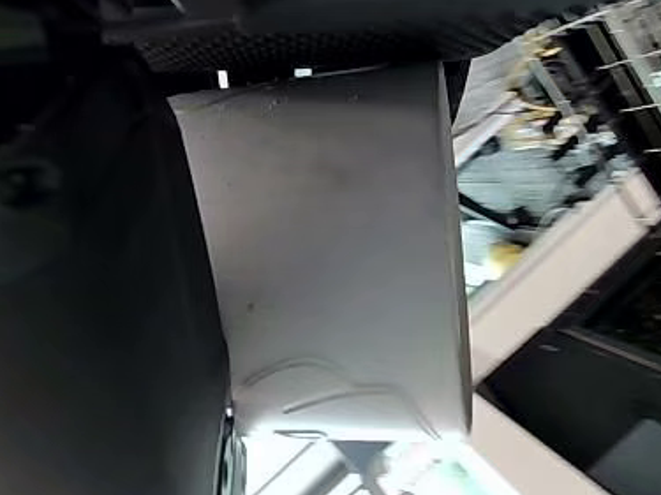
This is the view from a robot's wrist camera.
The cup at 332,235 has a depth from the camera of 87 mm.
The distance from the camera to the spot at 450,59 is 83 mm.
The estimated depth of the spot at 175,450 from the camera is 67 mm.
The distance between the lens and the spot at 272,251 is 87 mm.
Measured from the camera, the spot at 335,288 is 89 mm away.
